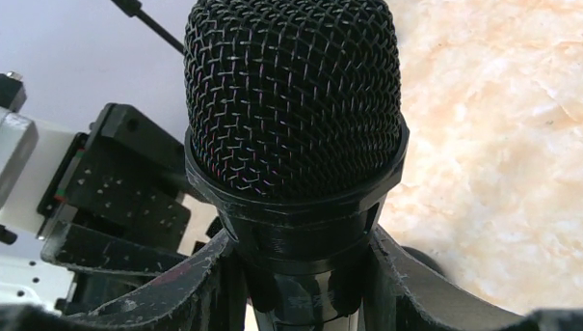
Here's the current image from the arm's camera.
Measured from the camera, the surface at (66, 6) is 66.6 cm away.
From the lens, the surface at (32, 22) is about 65.2 cm away.
The distance from the camera to the surface at (410, 224) is 44.7 cm.
The surface at (516, 87) sits 44.3 cm from the camera.
